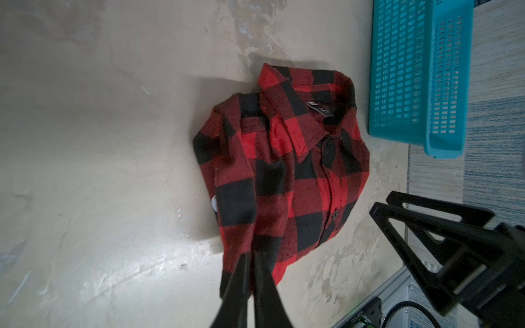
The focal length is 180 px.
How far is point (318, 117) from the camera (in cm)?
23.2
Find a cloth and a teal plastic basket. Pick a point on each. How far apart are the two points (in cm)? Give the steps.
Cloth: pixel (283, 160), depth ≈ 19.2 cm
Teal plastic basket: pixel (422, 39), depth ≈ 29.8 cm
Difference across the image ≈ 30.6 cm
Depth difference = 29.8 - 19.2 = 10.6 cm
Straight-line distance = √(difference across the image² + depth difference²) = √(30.6² + 10.6²) = 32.4 cm
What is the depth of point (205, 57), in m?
0.20
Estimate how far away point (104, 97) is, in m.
0.16
